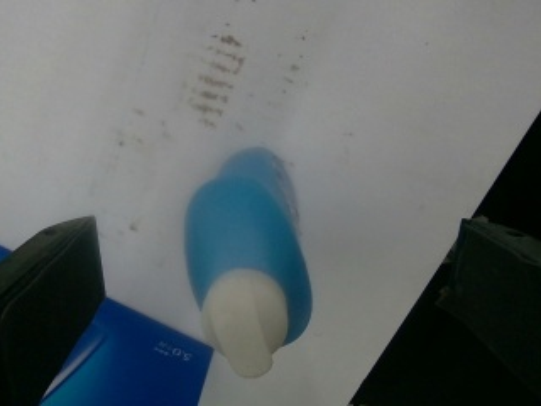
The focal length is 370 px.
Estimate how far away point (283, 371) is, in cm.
35.3
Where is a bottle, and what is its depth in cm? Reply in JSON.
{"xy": [245, 257], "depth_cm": 14.8}
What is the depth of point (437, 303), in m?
0.318
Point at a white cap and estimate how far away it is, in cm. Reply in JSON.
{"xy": [245, 318], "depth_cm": 12.7}
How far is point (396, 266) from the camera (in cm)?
31.7
